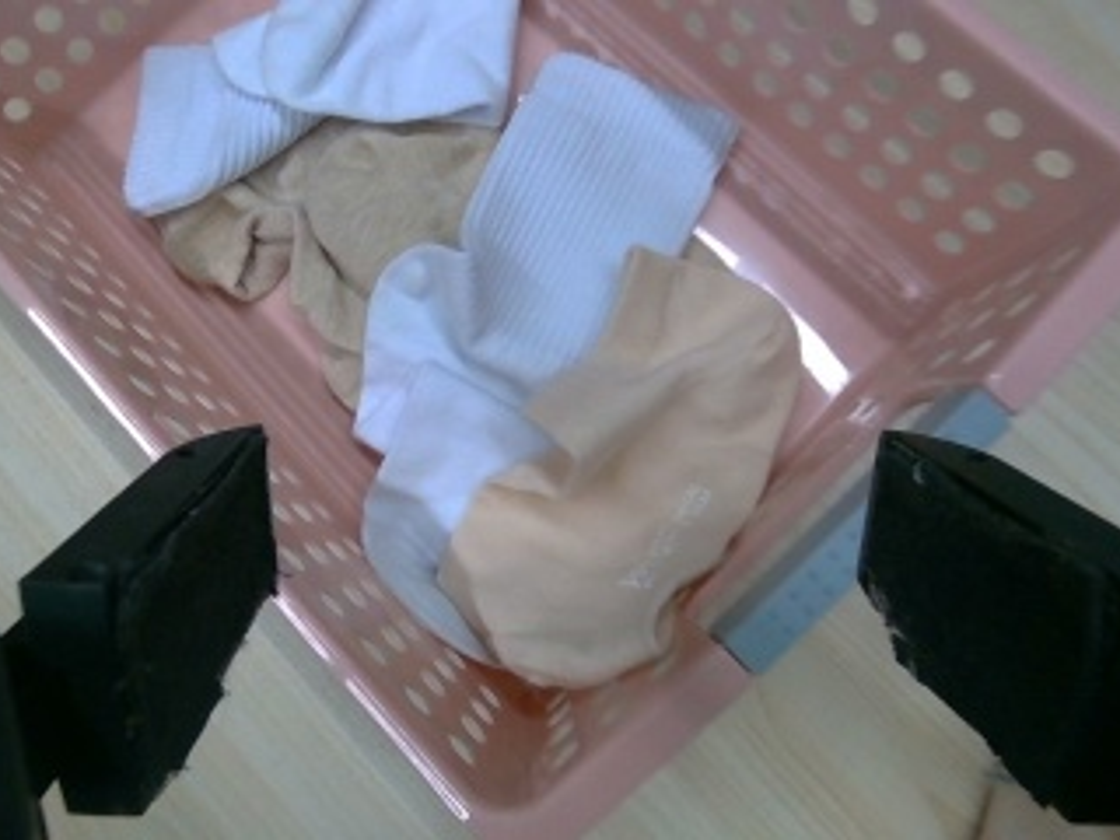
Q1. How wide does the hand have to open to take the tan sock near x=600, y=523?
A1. The true width of the tan sock near x=600, y=523 is 6.7 cm.

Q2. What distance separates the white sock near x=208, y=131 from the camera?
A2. The white sock near x=208, y=131 lies at roughly 25.6 cm from the camera.

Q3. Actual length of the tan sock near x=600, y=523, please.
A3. The estimate for the length of the tan sock near x=600, y=523 is 13.8 cm.

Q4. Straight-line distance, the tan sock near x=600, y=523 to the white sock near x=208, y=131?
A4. distance from the tan sock near x=600, y=523 to the white sock near x=208, y=131 is roughly 18.4 cm

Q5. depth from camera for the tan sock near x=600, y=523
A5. The z-distance from the camera to the tan sock near x=600, y=523 is 22.5 cm.

